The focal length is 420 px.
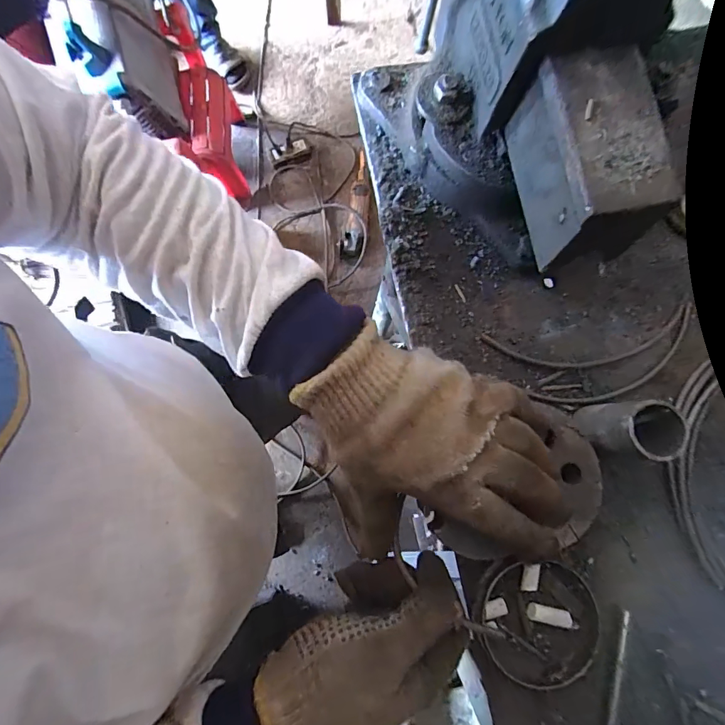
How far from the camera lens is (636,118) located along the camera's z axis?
258 mm

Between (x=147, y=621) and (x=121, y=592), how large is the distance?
0.02 meters

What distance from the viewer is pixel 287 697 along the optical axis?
23.8 cm

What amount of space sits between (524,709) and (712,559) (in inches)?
7.44

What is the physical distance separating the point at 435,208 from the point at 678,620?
0.39 meters

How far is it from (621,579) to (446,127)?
39.3cm

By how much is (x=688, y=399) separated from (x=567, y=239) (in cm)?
20.2

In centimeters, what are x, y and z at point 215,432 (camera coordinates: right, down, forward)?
(-10.4, 4.9, 29.5)

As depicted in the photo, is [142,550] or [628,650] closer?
[142,550]

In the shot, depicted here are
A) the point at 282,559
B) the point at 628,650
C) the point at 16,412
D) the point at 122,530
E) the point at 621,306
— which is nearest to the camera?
the point at 16,412

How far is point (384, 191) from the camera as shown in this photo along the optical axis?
1.247ft

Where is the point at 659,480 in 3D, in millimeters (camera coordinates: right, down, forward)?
(246, 98, 347)

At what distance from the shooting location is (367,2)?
1530 millimetres

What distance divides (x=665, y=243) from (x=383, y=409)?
33.6 centimetres

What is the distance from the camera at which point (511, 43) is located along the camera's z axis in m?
0.26

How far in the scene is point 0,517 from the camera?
0.568 feet

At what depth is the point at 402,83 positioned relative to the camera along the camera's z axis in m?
0.38

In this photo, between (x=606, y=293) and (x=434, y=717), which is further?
(x=434, y=717)

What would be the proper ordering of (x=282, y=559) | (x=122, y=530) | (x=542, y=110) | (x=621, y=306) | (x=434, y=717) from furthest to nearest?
(x=282, y=559), (x=434, y=717), (x=621, y=306), (x=542, y=110), (x=122, y=530)

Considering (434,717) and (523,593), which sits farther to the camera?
(434,717)

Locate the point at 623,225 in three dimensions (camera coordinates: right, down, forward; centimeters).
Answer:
(16.8, -8.8, 26.9)

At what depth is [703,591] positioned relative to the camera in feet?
1.08

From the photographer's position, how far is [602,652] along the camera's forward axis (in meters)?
0.32
